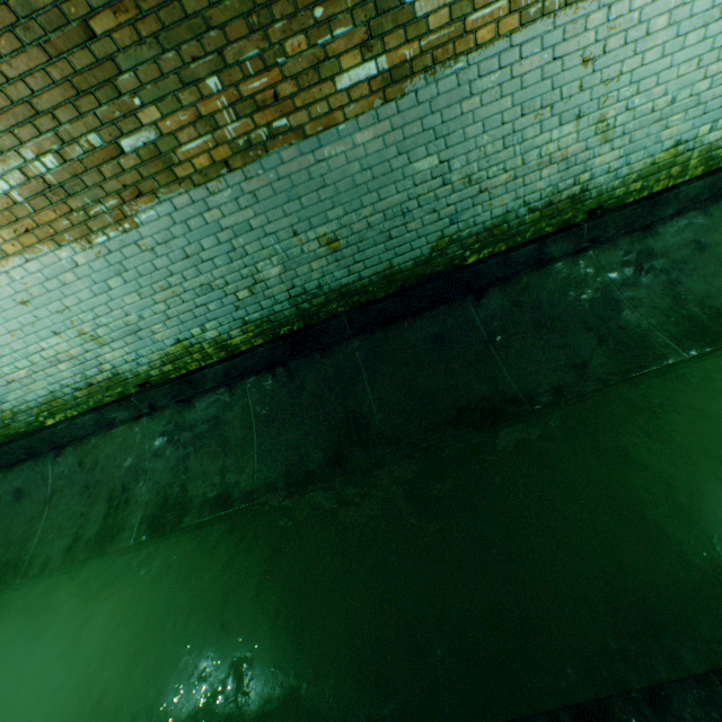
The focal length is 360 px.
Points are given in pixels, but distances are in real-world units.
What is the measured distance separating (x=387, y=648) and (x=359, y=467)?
123cm

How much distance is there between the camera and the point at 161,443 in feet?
12.9

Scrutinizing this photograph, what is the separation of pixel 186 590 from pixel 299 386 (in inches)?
77.9

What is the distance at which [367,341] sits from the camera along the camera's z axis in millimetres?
3762

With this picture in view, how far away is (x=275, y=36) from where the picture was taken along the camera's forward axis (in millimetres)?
2312

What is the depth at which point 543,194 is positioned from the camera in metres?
3.31

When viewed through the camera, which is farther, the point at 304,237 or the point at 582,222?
the point at 582,222

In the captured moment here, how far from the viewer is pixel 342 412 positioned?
3531 mm

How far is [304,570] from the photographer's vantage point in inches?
109

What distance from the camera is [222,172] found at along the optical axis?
2.79 m

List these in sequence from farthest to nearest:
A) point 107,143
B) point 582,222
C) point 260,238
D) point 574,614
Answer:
1. point 582,222
2. point 260,238
3. point 107,143
4. point 574,614

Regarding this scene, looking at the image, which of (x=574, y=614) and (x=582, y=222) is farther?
(x=582, y=222)

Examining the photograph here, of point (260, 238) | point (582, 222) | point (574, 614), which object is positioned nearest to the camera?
point (574, 614)

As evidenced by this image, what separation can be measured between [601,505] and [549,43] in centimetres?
327

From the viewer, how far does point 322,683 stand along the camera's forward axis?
2252 mm

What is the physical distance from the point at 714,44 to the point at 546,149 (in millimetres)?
1325

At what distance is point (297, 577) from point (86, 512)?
8.44 ft

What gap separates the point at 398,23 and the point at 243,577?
4.17 m

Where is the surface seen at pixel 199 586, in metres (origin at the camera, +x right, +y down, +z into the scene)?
(-1.33, 1.85, 2.96)

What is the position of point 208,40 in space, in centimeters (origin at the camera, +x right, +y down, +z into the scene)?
(-96, -201, 226)

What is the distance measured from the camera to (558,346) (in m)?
3.25

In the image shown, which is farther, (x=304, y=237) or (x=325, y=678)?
(x=304, y=237)

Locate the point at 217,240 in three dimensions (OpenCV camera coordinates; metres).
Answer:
(-1.24, -1.04, 3.12)
